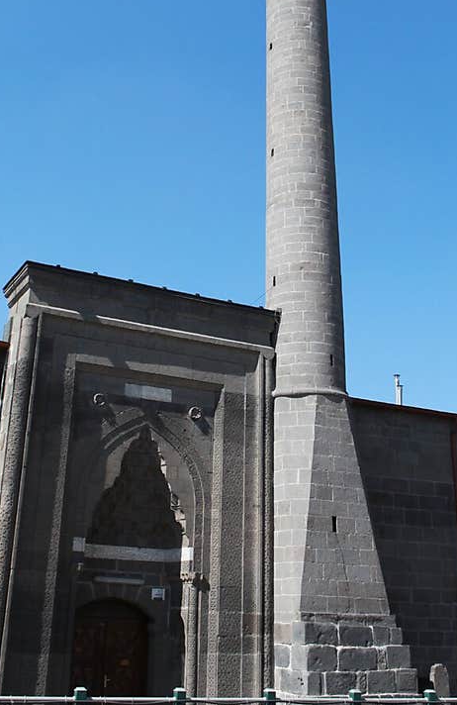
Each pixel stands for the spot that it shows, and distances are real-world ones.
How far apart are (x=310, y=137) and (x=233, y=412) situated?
280 inches

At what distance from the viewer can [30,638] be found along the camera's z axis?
1629cm

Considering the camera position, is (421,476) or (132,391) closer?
(132,391)

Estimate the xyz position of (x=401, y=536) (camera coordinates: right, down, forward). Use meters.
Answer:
(4.00, 4.20, 22.03)

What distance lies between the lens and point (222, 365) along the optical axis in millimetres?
19684

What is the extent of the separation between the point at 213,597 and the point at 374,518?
5.09 meters

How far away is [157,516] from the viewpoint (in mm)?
18554

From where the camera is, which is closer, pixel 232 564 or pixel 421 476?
pixel 232 564

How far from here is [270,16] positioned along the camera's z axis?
2342 cm

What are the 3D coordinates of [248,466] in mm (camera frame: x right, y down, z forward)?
(417, 2324, 19408)

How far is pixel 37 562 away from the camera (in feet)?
54.5

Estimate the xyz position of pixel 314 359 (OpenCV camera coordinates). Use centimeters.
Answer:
(187, 14, 2026)

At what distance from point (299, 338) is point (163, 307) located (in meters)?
3.20

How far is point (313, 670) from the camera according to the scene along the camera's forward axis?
58.6 feet

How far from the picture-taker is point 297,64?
22.5 metres

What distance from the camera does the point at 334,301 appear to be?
20942mm

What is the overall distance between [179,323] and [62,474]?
4.13 meters

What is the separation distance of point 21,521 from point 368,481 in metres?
8.72

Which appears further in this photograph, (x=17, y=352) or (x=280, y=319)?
(x=280, y=319)

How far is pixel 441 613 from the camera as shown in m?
22.1

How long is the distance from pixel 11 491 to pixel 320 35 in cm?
1388
